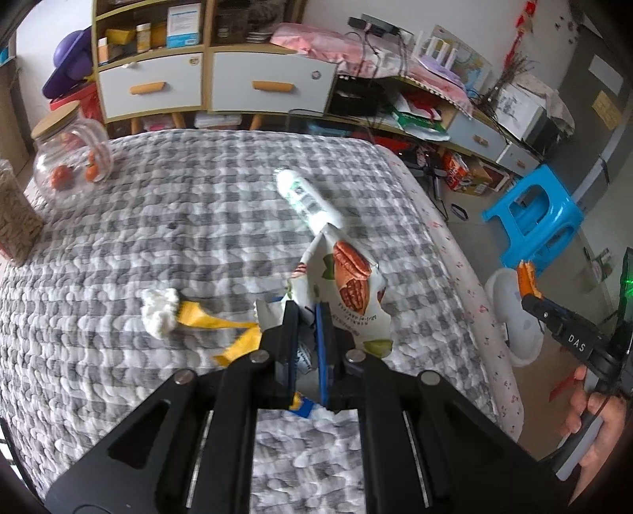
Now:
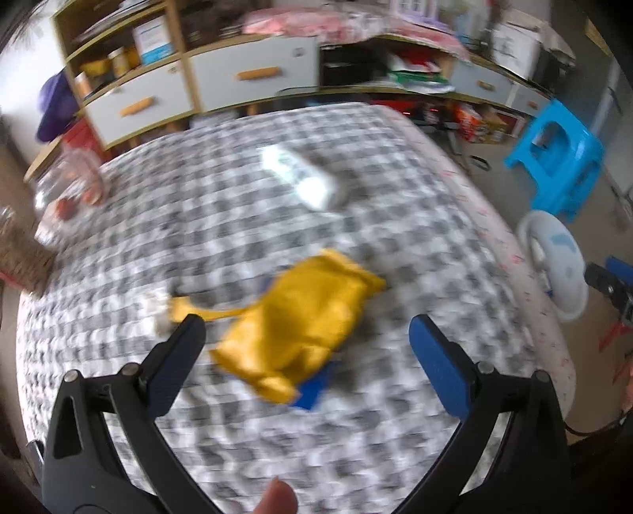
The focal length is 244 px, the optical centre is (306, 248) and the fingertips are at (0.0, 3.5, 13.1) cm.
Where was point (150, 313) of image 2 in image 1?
[156, 312]
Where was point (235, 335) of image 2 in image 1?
[239, 345]
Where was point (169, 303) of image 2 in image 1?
[175, 305]
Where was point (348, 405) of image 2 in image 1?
[335, 415]
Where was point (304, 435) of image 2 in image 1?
[294, 439]
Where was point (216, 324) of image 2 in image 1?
[221, 331]
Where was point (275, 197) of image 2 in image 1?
[283, 221]
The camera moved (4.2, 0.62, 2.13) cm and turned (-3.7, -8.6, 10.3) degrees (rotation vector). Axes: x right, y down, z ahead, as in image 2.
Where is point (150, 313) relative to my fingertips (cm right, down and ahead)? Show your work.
Same point in image 1: (156, 312)
Lens distortion: too large to triangulate
Estimated depth ≈ 16.7 cm
Right of the camera ≈ -12.9 cm
Down from the camera ≈ 5.4 cm
From the fingertips = (right, down, depth) - fingertips = (-12.9, 5.4, 16.7) - (0.0, 3.5, 13.1) = (-12.9, 1.9, 3.6) cm
If I closed now, would that point be between the fingertips? no
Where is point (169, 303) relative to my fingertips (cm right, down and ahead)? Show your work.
Same point in image 1: (175, 305)
Lens distortion: too large to triangulate
Estimated depth ≈ 17.0 cm
Right of the camera ≈ -11.0 cm
Down from the camera ≈ 4.4 cm
From the fingertips = (right, down, depth) - fingertips = (-11.0, 4.4, 17.0) - (0.0, 3.5, 13.1) = (-11.0, 0.9, 3.9) cm
If I closed now, would that point be between the fingertips? no
